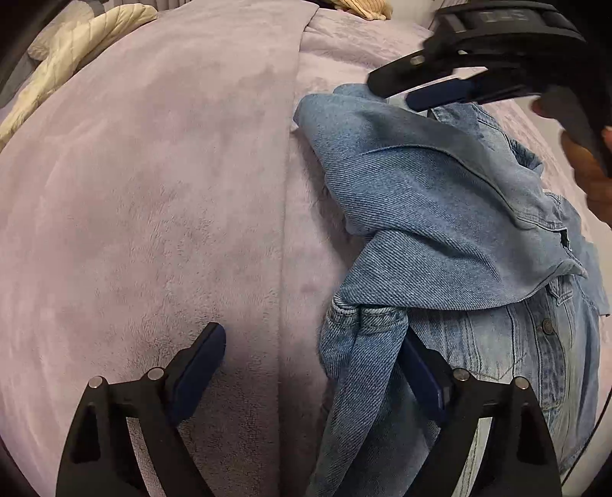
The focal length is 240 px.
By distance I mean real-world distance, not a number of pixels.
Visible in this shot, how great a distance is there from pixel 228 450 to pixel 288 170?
0.161m

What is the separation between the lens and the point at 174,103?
134mm

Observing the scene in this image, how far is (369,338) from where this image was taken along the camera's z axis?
8.8 centimetres

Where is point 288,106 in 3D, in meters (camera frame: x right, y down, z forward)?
(-0.016, -0.133, 0.170)

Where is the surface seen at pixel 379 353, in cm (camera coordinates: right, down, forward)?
(2.8, 3.6, 8.4)

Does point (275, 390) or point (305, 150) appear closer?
point (275, 390)

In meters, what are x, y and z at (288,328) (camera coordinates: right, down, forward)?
(-0.009, 0.032, 0.108)

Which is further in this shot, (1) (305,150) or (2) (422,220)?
(1) (305,150)

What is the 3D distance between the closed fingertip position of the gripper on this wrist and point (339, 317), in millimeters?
41

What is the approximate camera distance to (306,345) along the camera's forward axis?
0.107 m

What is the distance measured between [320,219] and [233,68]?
189 millimetres

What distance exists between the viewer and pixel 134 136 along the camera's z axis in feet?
0.385

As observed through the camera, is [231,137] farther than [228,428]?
Yes

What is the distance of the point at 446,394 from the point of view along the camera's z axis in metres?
0.058

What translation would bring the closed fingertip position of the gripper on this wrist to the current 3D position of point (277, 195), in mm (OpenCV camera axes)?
(-17, -72, 1)

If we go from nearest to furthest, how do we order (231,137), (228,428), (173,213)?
(228,428), (173,213), (231,137)

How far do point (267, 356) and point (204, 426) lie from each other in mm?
49

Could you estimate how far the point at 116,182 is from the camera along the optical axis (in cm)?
10.6

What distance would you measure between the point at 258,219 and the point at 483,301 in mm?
123

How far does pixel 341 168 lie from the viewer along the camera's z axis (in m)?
0.103

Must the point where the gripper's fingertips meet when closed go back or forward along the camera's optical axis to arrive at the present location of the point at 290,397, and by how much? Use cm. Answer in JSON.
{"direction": "back", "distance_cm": 3.4}

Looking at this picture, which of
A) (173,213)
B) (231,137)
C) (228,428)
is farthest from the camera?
(231,137)

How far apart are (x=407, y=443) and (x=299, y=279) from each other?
0.108 meters

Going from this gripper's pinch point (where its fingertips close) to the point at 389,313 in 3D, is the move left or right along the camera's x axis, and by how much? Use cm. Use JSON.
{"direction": "right", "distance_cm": 3.2}

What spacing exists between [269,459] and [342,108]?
0.655 feet

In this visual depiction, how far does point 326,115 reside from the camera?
4.77 inches

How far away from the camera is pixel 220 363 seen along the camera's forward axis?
0.308 feet
